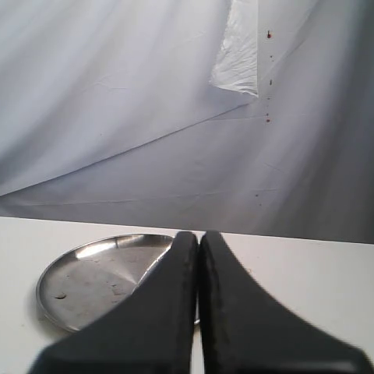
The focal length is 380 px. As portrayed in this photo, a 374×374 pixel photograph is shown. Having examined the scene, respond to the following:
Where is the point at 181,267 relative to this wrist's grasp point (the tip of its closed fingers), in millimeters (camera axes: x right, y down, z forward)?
(-5, -10, -29)

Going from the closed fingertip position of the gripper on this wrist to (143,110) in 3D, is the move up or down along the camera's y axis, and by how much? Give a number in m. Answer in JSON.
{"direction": "up", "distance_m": 0.266}

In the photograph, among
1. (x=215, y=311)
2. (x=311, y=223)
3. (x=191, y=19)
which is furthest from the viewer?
(x=311, y=223)

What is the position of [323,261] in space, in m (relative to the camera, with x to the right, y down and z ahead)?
(0.223, 0.122, 0.636)

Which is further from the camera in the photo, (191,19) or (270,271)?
(191,19)

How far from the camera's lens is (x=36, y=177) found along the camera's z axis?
50.41 inches

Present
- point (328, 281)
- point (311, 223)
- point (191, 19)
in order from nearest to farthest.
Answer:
point (328, 281) < point (191, 19) < point (311, 223)

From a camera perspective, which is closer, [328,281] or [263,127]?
[328,281]

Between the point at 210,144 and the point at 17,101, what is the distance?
2.008 feet

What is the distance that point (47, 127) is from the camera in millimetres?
1222

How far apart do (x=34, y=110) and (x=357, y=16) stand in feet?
3.305

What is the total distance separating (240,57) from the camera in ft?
3.578

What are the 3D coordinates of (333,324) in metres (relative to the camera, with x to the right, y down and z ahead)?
(0.182, 0.171, 0.487)

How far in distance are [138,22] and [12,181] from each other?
2.162 feet

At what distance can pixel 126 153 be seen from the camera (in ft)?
4.062

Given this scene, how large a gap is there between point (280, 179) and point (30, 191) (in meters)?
0.832

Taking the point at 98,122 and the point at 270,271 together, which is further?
the point at 98,122

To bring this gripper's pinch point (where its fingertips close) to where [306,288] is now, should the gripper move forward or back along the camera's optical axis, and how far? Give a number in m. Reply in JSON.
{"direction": "forward", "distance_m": 0.440}

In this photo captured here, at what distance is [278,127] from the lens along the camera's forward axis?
1195 millimetres

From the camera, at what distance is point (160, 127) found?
1.206m

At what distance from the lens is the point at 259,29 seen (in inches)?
43.51

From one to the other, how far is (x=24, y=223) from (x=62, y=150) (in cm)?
52.9

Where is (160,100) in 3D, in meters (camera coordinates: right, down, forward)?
(-0.081, -0.269, 1.178)

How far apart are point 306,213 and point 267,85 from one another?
0.441 meters

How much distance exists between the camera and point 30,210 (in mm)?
1324

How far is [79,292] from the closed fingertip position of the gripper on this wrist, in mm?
450

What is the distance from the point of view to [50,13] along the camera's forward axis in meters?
1.113
